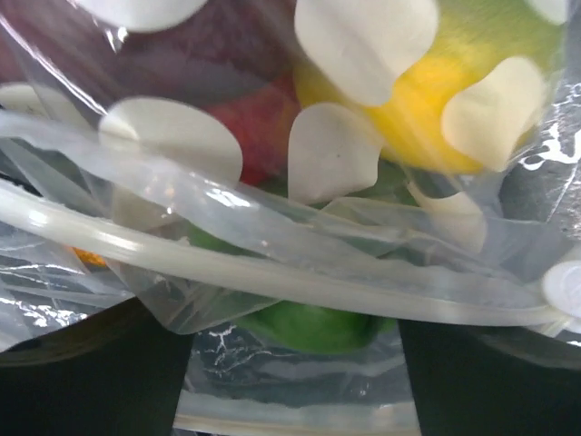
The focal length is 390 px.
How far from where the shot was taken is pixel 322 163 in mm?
88

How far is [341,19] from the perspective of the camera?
0.248 feet

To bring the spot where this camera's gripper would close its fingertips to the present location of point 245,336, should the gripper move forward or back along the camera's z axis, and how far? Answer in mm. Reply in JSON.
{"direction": "forward", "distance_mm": 84}

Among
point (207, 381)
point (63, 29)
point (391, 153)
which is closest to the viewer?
point (63, 29)

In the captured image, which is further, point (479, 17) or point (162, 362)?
point (162, 362)

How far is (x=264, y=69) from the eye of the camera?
78 mm

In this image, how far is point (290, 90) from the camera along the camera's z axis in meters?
0.08

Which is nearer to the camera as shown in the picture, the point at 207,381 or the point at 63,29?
the point at 63,29

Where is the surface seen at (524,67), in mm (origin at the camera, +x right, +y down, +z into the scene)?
(52, -34, 86)

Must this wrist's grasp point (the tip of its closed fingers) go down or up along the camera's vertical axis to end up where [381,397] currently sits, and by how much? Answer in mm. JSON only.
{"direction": "down", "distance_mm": 76}

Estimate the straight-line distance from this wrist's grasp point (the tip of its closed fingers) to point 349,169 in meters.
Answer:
0.07

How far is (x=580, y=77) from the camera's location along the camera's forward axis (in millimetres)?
138

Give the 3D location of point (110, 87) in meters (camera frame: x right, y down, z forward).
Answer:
(-0.034, -0.024, 0.074)

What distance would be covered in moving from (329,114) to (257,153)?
0.02 meters

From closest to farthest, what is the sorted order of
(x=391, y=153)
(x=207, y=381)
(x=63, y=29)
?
(x=63, y=29) → (x=391, y=153) → (x=207, y=381)

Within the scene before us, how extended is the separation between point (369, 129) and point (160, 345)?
7.8 centimetres

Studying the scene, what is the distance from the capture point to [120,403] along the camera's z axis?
8.4 centimetres

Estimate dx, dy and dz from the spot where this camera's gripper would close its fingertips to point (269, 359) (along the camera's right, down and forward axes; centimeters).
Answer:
(-1.5, 6.3, 8.2)

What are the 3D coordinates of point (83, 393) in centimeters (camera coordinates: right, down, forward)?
(-3.6, 3.1, 7.0)

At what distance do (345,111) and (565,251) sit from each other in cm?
12.5

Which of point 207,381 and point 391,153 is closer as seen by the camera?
point 391,153

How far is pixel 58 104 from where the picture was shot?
0.08m

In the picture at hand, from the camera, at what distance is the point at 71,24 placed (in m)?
0.07

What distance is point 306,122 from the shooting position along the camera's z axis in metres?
0.08

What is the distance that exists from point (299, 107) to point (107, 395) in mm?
70

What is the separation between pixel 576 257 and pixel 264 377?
0.17 meters

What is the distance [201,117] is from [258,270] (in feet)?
0.10
